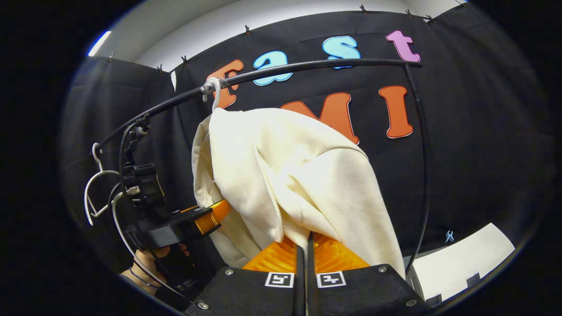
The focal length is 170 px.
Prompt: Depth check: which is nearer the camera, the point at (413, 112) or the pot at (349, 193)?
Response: The camera can't see the pot from here.

